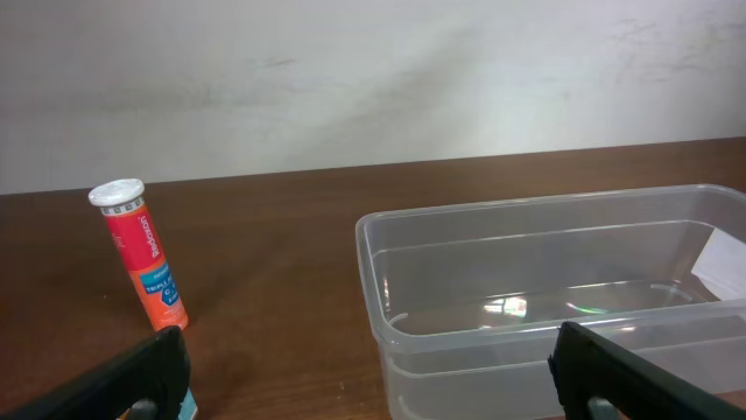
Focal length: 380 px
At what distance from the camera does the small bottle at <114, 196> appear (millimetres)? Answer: 255 millimeters
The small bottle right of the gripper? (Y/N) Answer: N
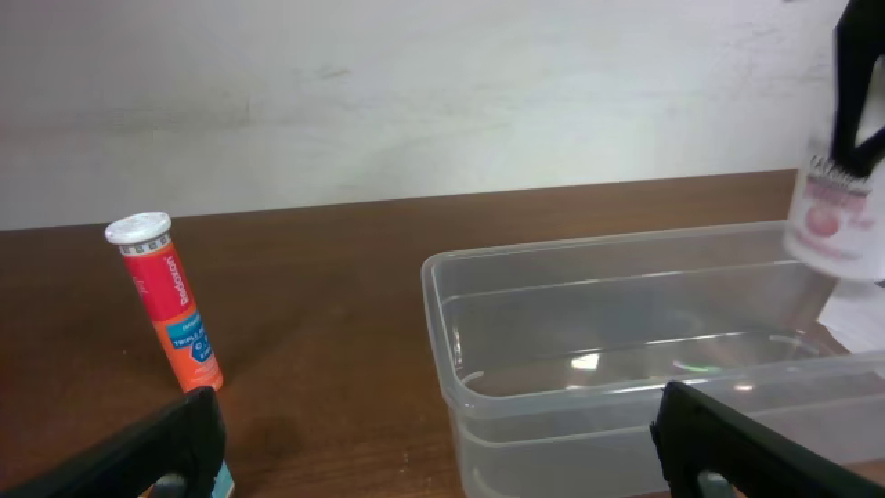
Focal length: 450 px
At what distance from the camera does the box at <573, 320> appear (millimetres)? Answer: 345 millimeters
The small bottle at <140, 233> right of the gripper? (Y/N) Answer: N
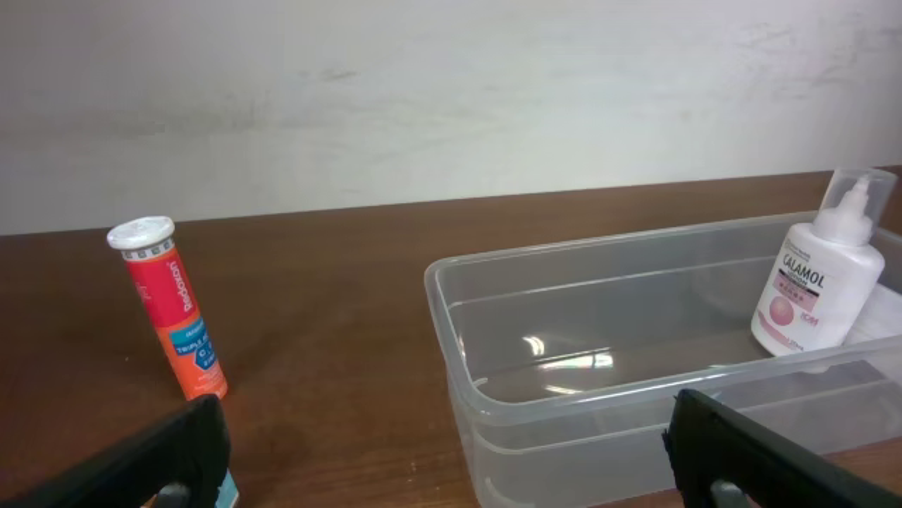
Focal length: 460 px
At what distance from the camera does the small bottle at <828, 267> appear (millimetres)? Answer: 303 millimeters
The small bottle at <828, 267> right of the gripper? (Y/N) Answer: Y
